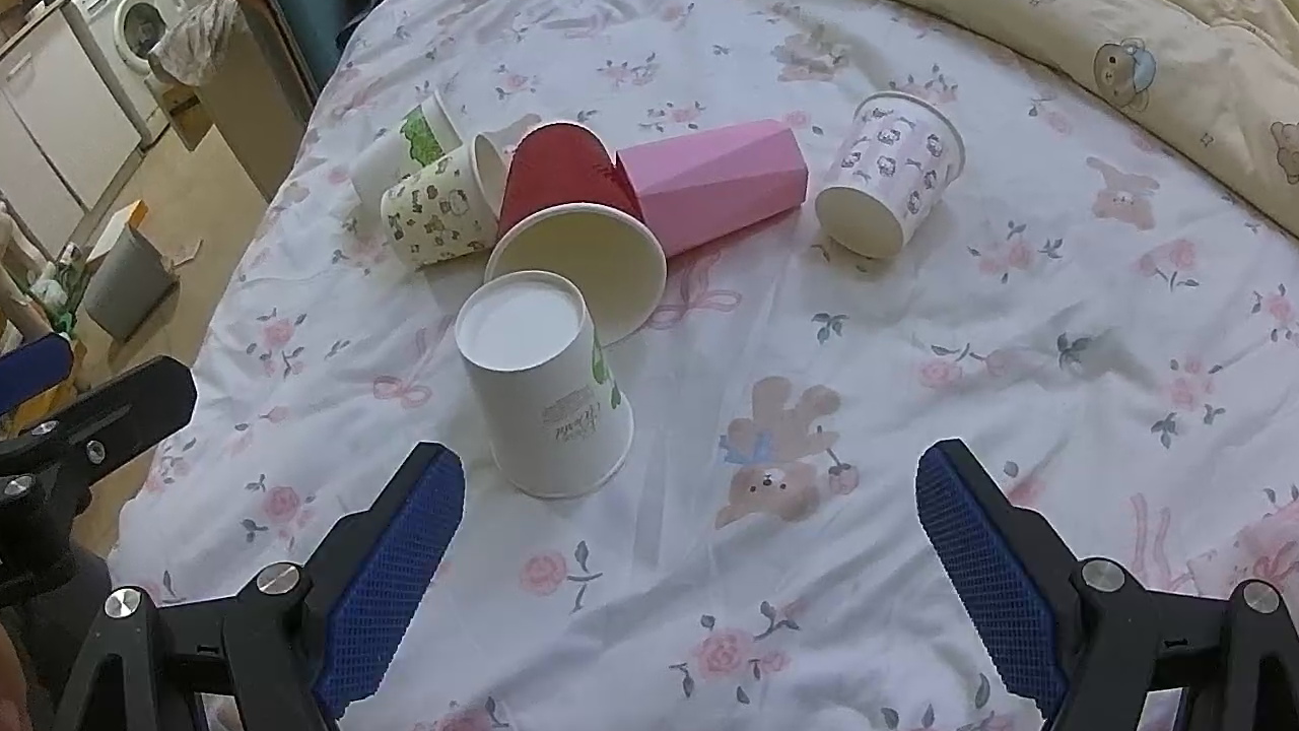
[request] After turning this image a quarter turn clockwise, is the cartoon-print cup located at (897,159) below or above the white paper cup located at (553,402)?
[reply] Below.
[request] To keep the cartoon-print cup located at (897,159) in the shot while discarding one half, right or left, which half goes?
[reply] Left.
